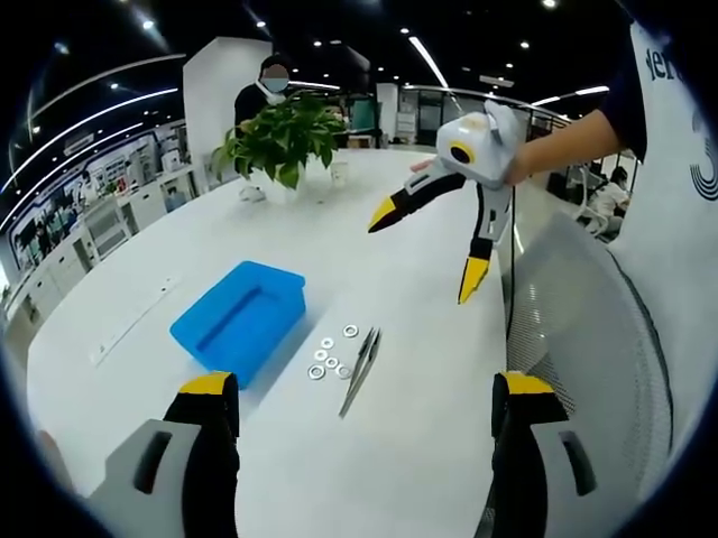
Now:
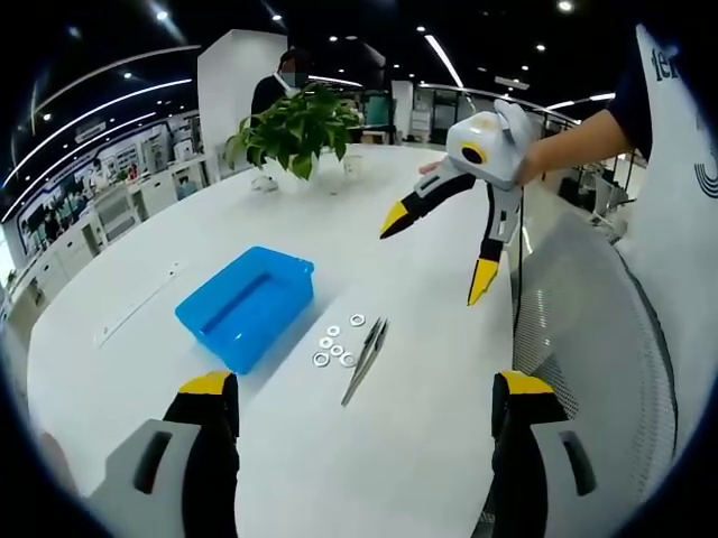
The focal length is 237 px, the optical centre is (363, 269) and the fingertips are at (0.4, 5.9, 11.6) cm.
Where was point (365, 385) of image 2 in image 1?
[361, 396]
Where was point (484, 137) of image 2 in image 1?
[472, 137]
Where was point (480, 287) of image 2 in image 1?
[471, 285]
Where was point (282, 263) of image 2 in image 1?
[273, 277]
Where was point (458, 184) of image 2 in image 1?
[447, 183]
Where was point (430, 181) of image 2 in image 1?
[420, 179]
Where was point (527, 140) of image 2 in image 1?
[516, 140]
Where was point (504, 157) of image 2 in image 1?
[492, 156]
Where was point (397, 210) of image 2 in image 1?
[385, 206]
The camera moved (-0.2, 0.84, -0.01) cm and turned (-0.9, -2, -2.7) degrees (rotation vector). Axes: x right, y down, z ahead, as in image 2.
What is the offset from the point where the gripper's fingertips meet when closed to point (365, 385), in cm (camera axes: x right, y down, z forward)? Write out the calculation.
Match in image 1: (361, 396)
Lens distortion: small
Corrected for the turn = (361, 396) rotated by (0.9, 2, 2.7) degrees = (363, 391)
Parallax in y = 391 - 385 = 6 px, too small to triangulate
Estimated depth ~ 22.2 cm
Right of the camera ~ 0.2 cm
Down from the camera ~ 11.9 cm
Offset = (right, down, depth) - fingertips = (0.2, 11.9, 22.2) - (0.4, 5.9, 11.6) = (-0.2, 6.0, 10.6) cm
Would closing now pinch that exact spot? no
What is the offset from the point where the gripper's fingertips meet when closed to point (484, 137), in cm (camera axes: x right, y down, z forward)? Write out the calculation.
Match in image 1: (472, 137)
Lens distortion: too large to triangulate
Estimated depth ~ 16.3 cm
Right of the camera ~ 10.5 cm
Down from the camera ~ -11.6 cm
Offset = (right, down, depth) - fingertips = (10.5, -11.6, 16.3) - (0.4, 5.9, 11.6) = (10.1, -17.5, 4.7) cm
Would closing now pinch that exact spot? no
